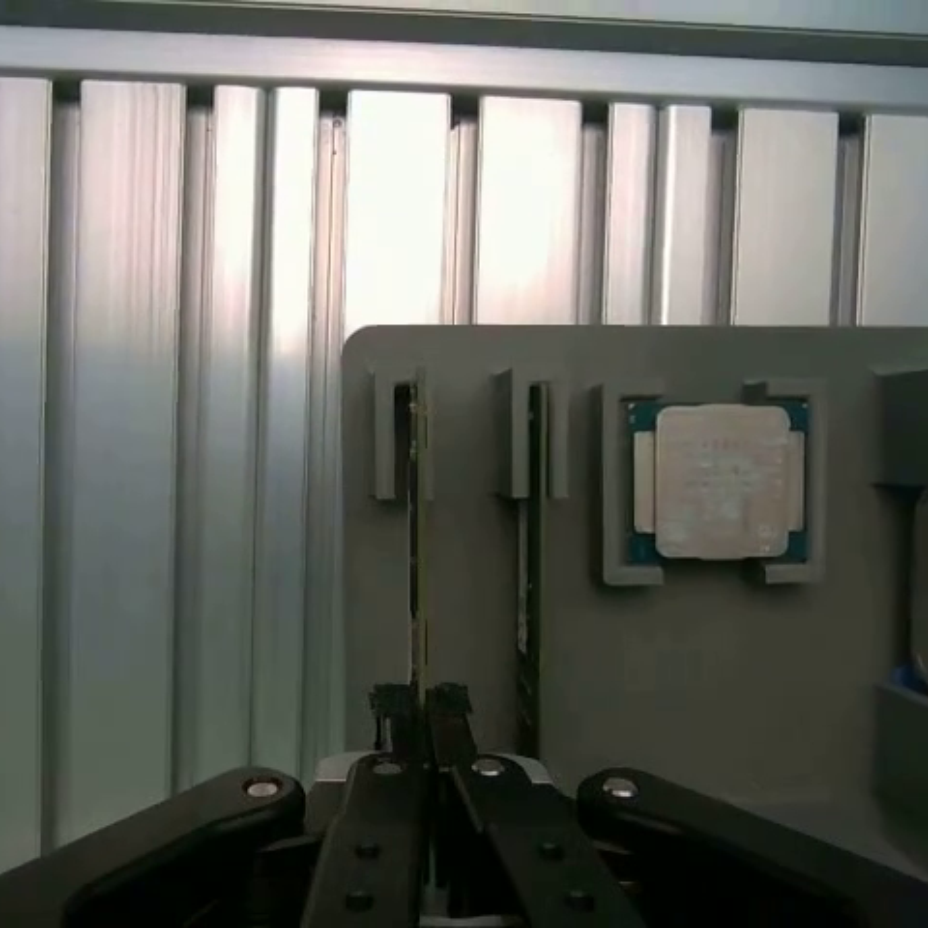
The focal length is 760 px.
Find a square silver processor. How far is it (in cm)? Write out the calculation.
Location: (727, 463)
Edges: (721, 405), (721, 559)
Size in pixels = 559 − 405 = 154 px
Real size ≈ 4.4 cm
Distance from the camera = focal length × real size ÷ size in pixels = 760 × 4.4 ÷ 154 = 21.7 cm
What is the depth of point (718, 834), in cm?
8.9
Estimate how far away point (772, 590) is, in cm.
22.7
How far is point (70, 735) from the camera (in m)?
0.231
